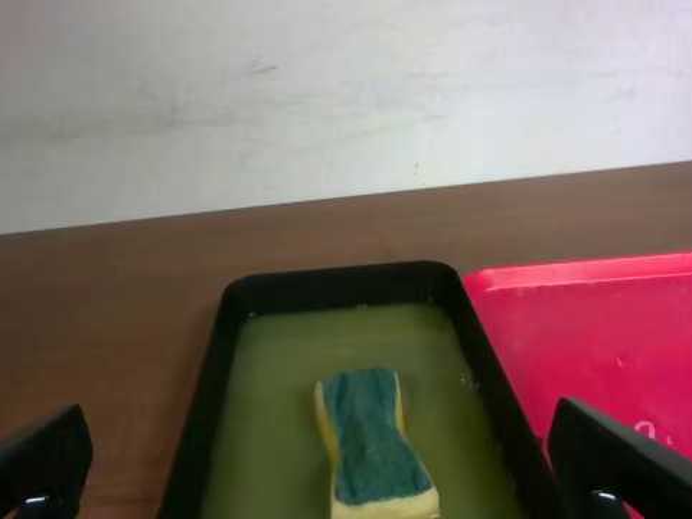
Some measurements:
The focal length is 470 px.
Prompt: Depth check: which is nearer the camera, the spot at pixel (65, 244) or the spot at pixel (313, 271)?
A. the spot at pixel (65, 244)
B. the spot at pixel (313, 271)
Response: B. the spot at pixel (313, 271)

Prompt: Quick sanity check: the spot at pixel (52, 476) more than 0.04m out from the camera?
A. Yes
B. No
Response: A. Yes

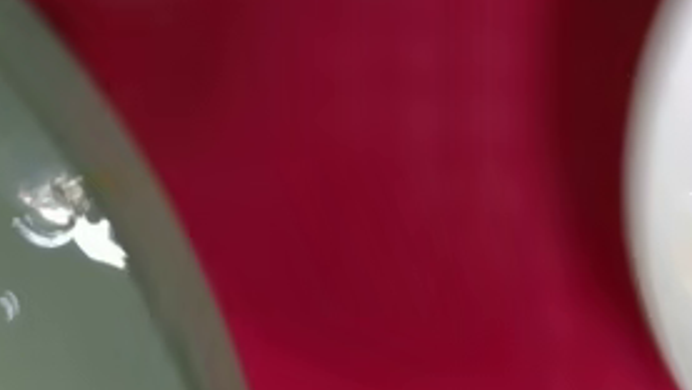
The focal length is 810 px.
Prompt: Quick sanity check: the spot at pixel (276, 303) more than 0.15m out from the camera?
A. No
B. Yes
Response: B. Yes

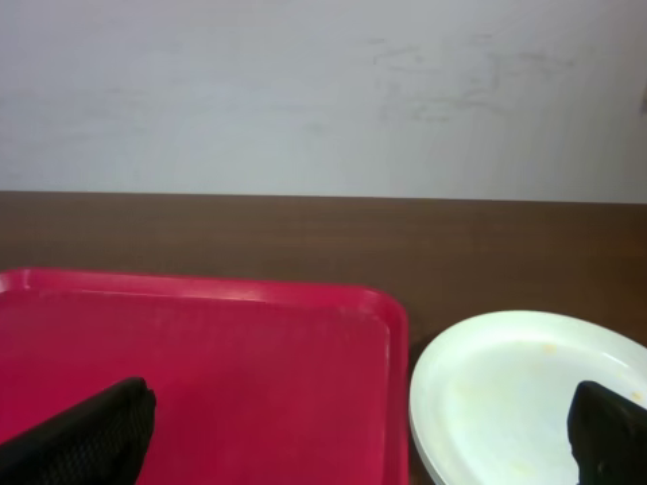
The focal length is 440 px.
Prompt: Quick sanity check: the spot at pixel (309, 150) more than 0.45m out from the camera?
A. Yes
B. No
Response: A. Yes

